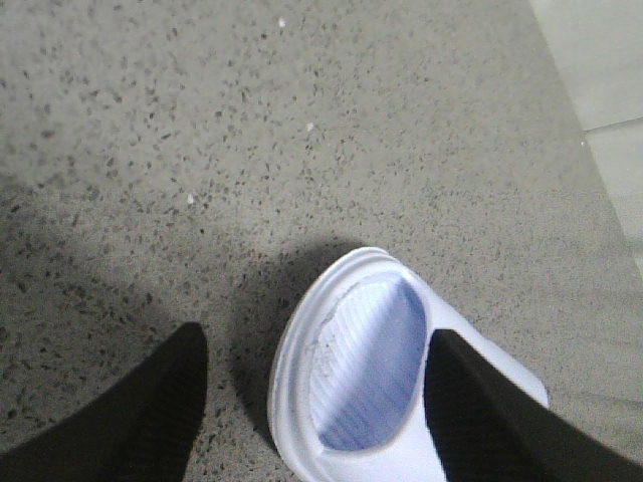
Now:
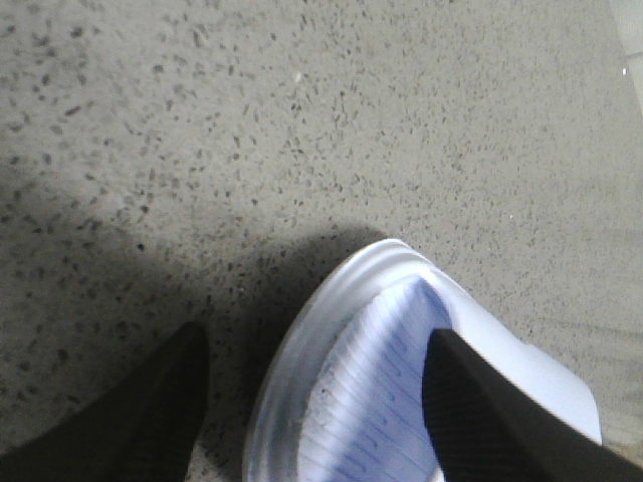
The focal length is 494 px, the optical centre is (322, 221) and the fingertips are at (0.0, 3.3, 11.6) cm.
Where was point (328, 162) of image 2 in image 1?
[331, 189]
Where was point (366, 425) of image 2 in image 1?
[361, 385]
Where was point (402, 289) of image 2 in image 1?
[386, 282]
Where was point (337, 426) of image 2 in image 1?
[337, 384]
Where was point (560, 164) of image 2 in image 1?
[524, 214]
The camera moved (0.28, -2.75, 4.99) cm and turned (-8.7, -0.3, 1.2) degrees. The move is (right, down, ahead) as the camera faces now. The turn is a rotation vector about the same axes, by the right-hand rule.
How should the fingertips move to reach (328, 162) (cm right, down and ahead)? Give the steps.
In image 1: (331, 189)
Lens distortion: small
With the camera's turn undone = (331, 189) rotated by (8.7, 0.3, -1.2) degrees = (332, 112)
Shift in y = 112 - 162 = -50 px
Pixels from centre = 112 - 221 = -109 px
Depth = (focal length × move down - pixels from centre × move ahead) / shift = (494 × (-2.75) - (-109) × 4.99) / (-50) = (-1358.5 - (-543.91)) / (-50) = -814.59 / (-50) = 16.3 cm
Right of the camera = (x - centre x) × depth / focal length = (328 - 322) × 16.3 / 494 = 0.2 cm
Down from the camera = (y - centre y) × depth / focal length = (162 - 221) × 16.3 / 494 = -1.9 cm
Offset = (right, down, depth) - fingertips = (0.2, -1.9, 16.3) - (0.0, 3.3, 11.6) = (0.2, -5.2, 4.7) cm
If I closed now, would that point be between the fingertips? no
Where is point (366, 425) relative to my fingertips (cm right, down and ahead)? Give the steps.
In image 1: (361, 385)
Lens distortion: small
With the camera's turn undone = (361, 385) rotated by (8.7, 0.3, -1.2) degrees = (365, 304)
Shift in y = 304 - 425 = -121 px
Pixels from centre = 304 - 221 = 83 px
Depth = (focal length × move down - pixels from centre × move ahead) / shift = (494 × (-2.75) - 83 × 4.99) / (-121) = (-1358.5 - 414.17) / (-121) = -1772.67 / (-121) = 14.7 cm
Right of the camera = (x - centre x) × depth / focal length = (366 - 322) × 14.7 / 494 = 1.3 cm
Down from the camera = (y - centre y) × depth / focal length = (425 - 221) × 14.7 / 494 = 6.1 cm
Offset = (right, down, depth) - fingertips = (1.3, 6.1, 14.7) - (0.0, 3.3, 11.6) = (1.3, 2.8, 3.1) cm
If I closed now, would that point be between the fingertips? no
